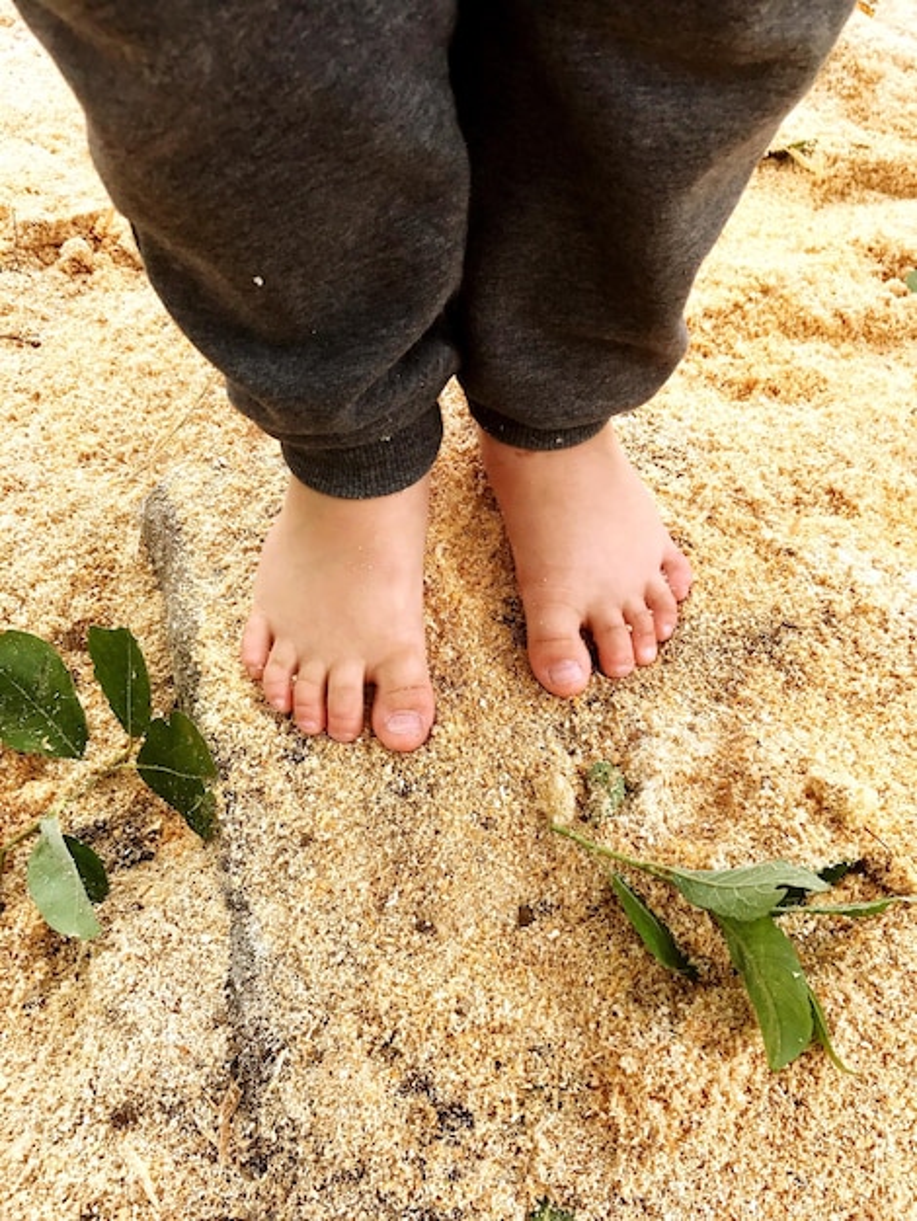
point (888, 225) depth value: 87.7 centimetres
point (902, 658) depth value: 66.5 centimetres
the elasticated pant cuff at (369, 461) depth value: 65.2 centimetres
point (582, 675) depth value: 66.9 centimetres
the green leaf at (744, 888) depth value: 58.1 centimetres
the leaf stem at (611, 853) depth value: 61.4 centimetres
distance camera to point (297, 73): 48.4 centimetres
